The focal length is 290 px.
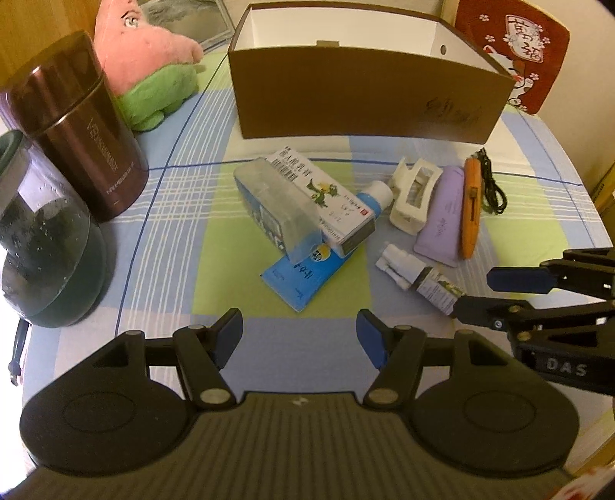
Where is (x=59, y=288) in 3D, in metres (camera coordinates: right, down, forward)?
(-0.179, 0.032, 0.156)

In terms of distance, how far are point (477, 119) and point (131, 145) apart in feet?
1.359

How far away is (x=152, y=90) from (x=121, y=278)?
23.1 centimetres

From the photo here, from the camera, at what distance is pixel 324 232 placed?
215 millimetres

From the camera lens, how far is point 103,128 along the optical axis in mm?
200

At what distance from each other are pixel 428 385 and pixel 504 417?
16.1 cm

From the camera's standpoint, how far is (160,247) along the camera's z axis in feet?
0.822

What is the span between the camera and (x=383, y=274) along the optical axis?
0.237 meters

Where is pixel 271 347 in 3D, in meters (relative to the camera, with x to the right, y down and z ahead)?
(-0.021, 0.078, 0.206)

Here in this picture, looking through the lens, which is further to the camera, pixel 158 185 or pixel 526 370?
pixel 158 185

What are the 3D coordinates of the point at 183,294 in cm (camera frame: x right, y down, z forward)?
(-9.8, 4.2, 22.6)

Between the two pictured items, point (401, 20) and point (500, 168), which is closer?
point (500, 168)

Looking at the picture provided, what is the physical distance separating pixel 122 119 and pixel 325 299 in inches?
10.48

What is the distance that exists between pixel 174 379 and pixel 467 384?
199 millimetres

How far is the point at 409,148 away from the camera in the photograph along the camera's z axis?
0.320m

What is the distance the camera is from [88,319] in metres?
0.208

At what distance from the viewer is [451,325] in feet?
0.691

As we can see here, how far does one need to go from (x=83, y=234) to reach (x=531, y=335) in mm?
296

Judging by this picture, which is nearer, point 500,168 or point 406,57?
point 406,57

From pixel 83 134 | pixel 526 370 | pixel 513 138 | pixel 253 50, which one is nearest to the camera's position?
pixel 526 370

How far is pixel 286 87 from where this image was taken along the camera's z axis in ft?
0.862

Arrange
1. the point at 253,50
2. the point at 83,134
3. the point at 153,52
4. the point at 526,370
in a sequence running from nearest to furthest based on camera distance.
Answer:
the point at 526,370, the point at 83,134, the point at 253,50, the point at 153,52

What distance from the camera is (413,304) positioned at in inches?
8.73
